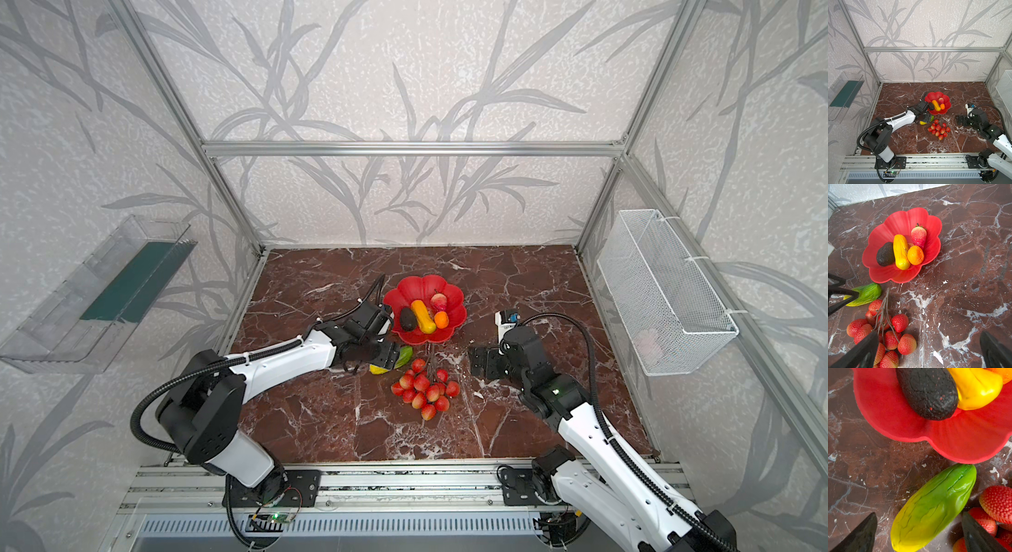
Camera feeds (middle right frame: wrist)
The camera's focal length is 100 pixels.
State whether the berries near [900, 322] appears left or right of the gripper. Left.
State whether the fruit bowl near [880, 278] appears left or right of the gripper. Left.
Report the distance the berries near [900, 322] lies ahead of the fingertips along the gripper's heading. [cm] Roughly 10.5 cm.
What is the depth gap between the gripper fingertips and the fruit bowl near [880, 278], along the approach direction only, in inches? Roughly 7.7 in.
